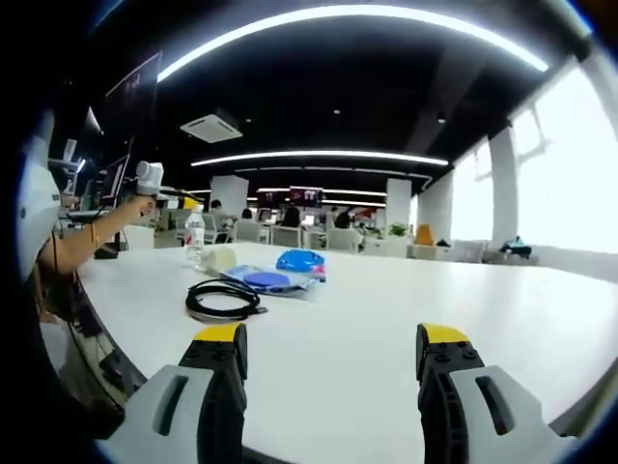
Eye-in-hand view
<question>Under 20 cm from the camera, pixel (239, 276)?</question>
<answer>No</answer>
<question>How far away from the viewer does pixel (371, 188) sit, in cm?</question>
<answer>527.4 cm</answer>
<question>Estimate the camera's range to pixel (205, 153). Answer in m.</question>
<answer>4.150 m</answer>
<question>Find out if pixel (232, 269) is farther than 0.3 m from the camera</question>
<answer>Yes</answer>
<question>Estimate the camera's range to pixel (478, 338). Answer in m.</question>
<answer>0.206 m</answer>
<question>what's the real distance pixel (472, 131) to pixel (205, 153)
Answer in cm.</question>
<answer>598.7 cm</answer>
